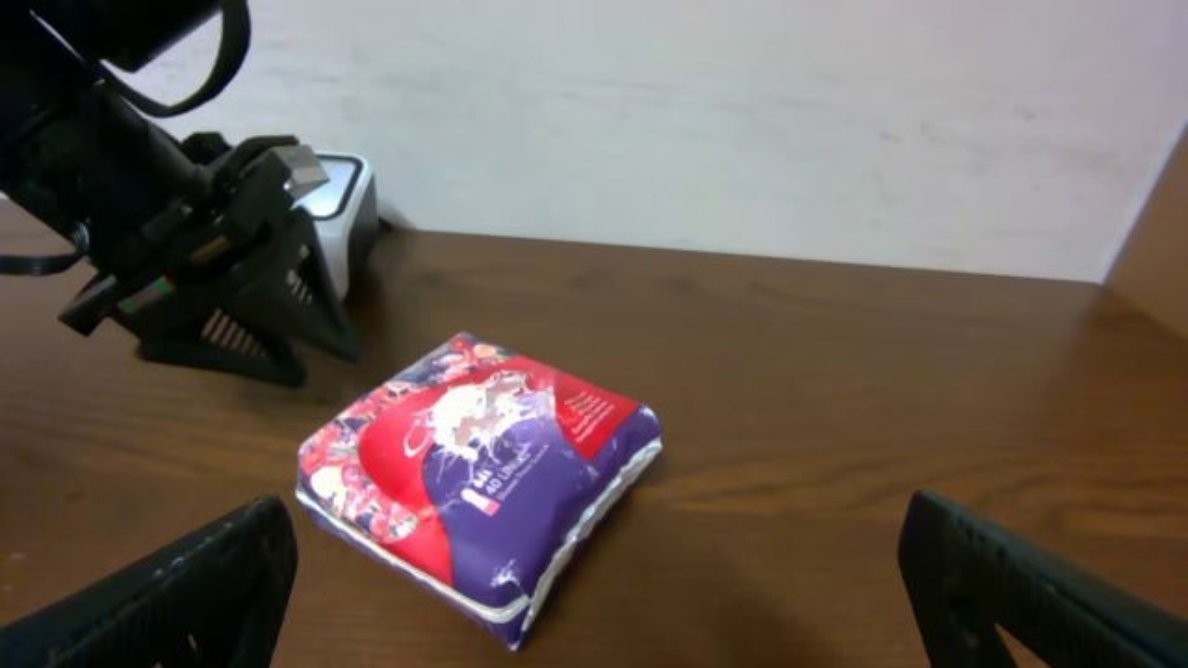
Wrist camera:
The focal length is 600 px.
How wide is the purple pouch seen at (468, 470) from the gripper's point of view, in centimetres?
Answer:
12.3
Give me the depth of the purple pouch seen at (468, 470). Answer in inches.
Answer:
9.9
